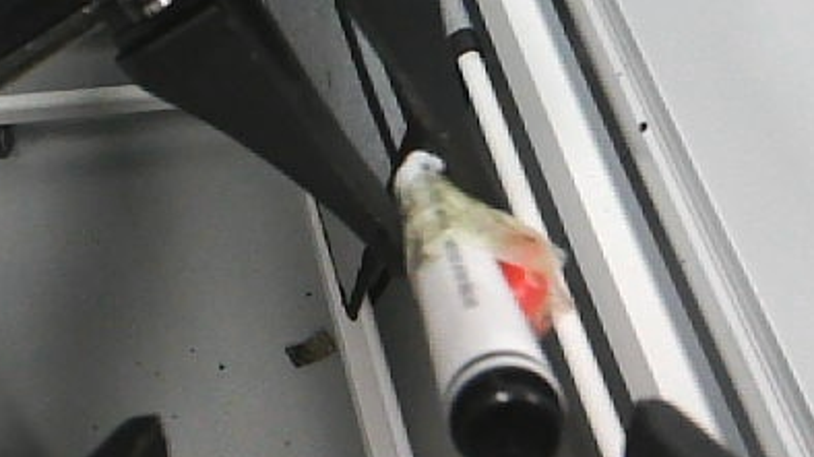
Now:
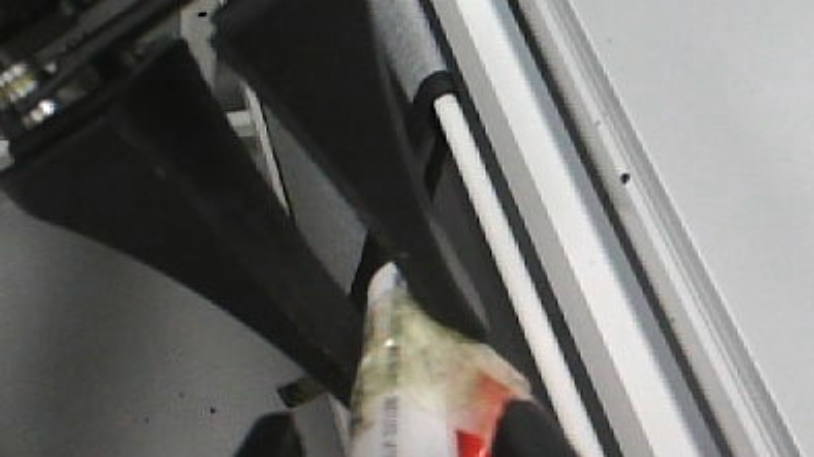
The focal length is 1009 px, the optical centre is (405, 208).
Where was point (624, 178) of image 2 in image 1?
[642, 127]
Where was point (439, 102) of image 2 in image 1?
[462, 58]
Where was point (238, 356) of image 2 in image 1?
[247, 315]
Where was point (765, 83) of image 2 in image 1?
[781, 32]
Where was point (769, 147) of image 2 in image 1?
[782, 93]
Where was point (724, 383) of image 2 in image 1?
[729, 317]
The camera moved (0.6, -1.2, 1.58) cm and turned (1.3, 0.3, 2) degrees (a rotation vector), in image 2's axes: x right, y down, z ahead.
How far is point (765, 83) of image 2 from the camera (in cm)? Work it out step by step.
Match in image 1: (781, 32)
Lens distortion: small
Corrected for the turn = (781, 32) rotated by (-1.3, -0.3, -2) degrees = (768, 43)
Parallax in y = 43 - 83 = -40 px
Pixels from centre = 43 - 208 = -165 px
Depth = (focal length * move down - pixels from centre * move ahead) / parallax = (1009 * (-1.2) - (-165) * 1.58) / (-40) = (-1210.8 - (-260.7)) / (-40) = -950.1 / (-40) = 23.8 cm
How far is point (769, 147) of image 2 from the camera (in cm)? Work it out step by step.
Match in image 1: (782, 93)
Lens distortion: small
Corrected for the turn = (782, 93) rotated by (-1.3, -0.3, -2) degrees = (771, 103)
Parallax in y = 103 - 147 = -44 px
Pixels from centre = 103 - 208 = -105 px
Depth = (focal length * move down - pixels from centre * move ahead) / parallax = (1009 * (-1.2) - (-105) * 1.58) / (-44) = (-1210.8 - (-165.9)) / (-44) = -1044.9 / (-44) = 23.7 cm
